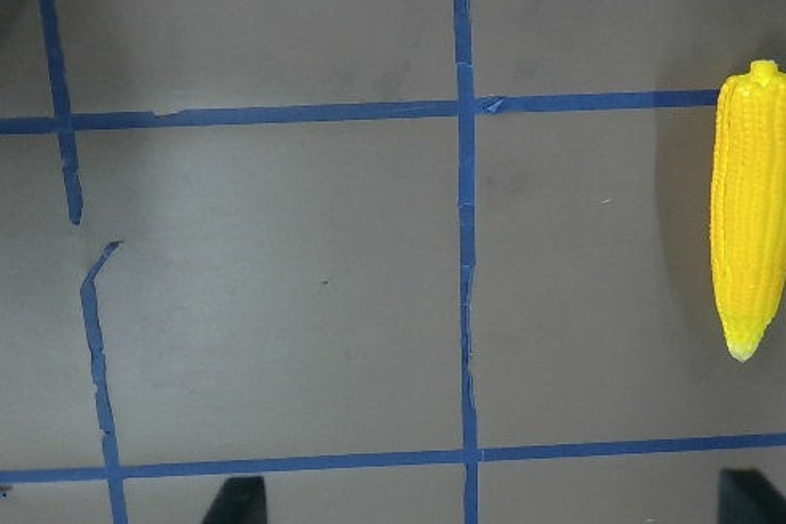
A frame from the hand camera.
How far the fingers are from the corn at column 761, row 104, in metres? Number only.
0.335
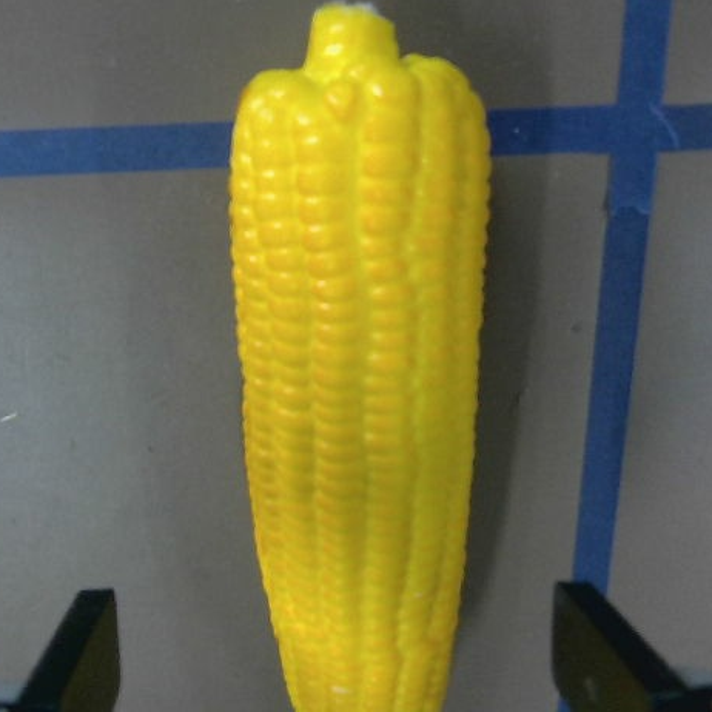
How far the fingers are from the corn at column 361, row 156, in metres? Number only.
0.099
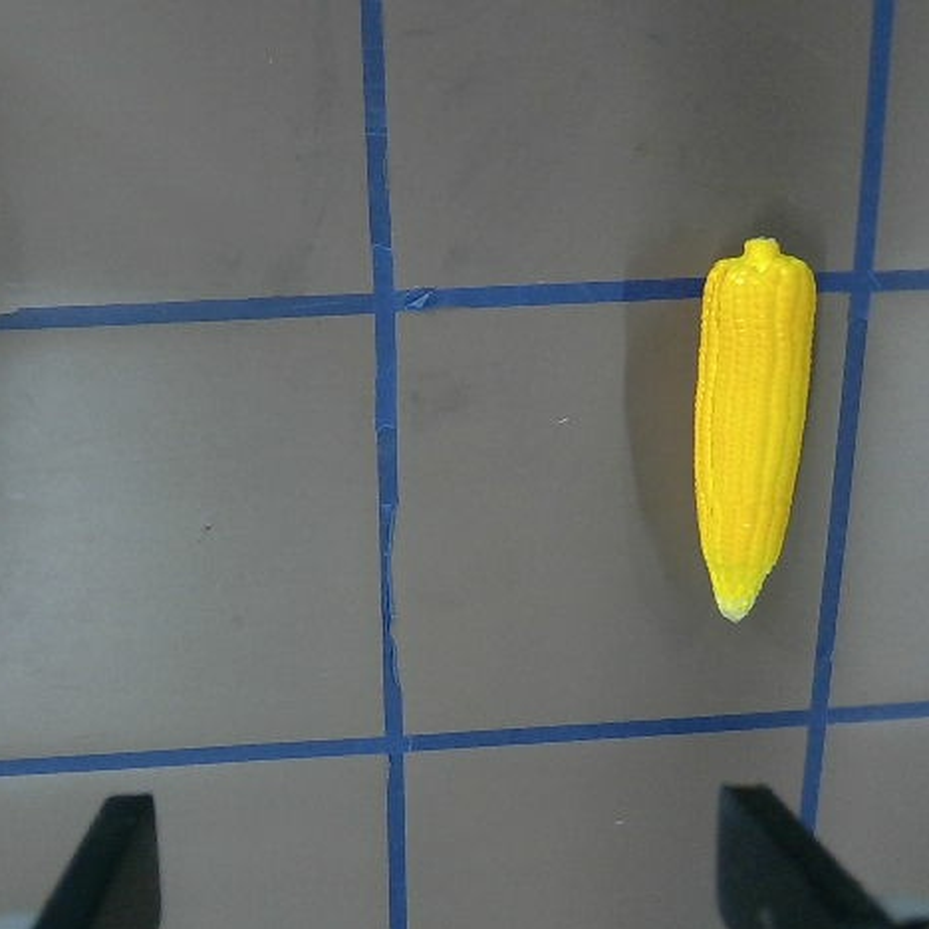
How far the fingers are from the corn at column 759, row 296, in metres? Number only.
0.329
